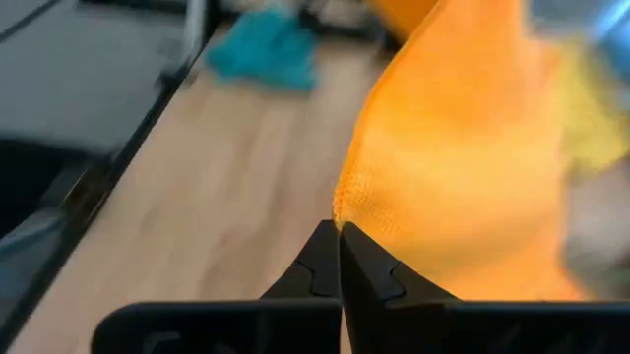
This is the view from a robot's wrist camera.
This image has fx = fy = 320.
**How far apart are the spot at (x=175, y=202) and the spot at (x=362, y=259) in real space, point to point (cm)? Format: JSON**
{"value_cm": 35}

**Quick one: depth of the spot at (x=606, y=180) (cm)? Format: JSON**
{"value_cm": 46}

**The spot at (x=231, y=48) and the spot at (x=298, y=304): which is further from the camera? Format: JSON**
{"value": "spot at (x=231, y=48)"}

